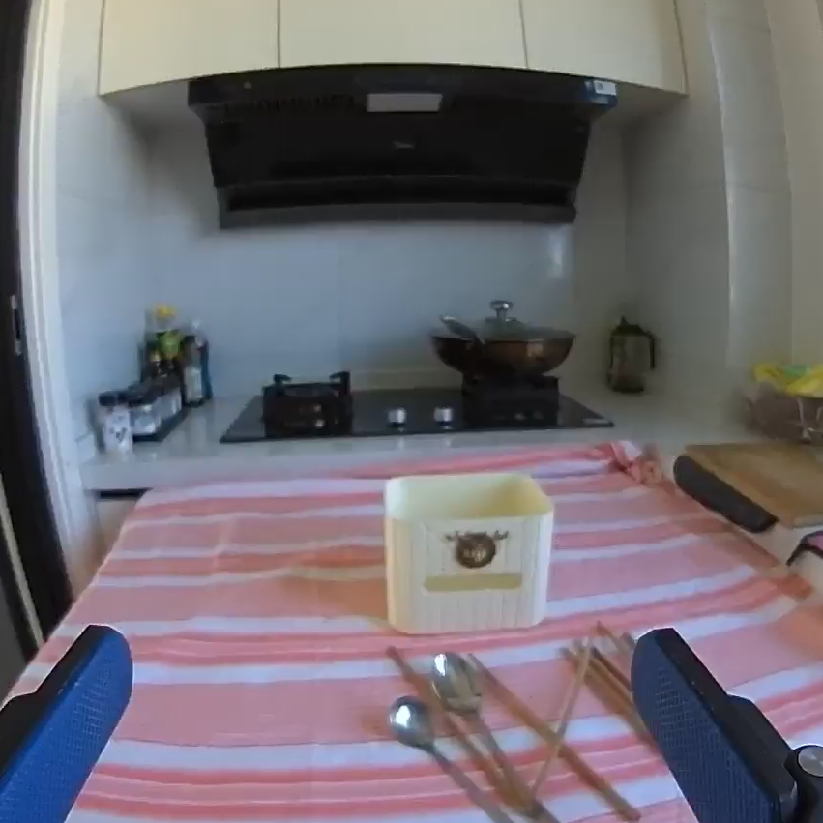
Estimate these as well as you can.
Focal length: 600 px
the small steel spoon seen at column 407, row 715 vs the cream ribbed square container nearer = the small steel spoon
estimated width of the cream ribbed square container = 16 cm
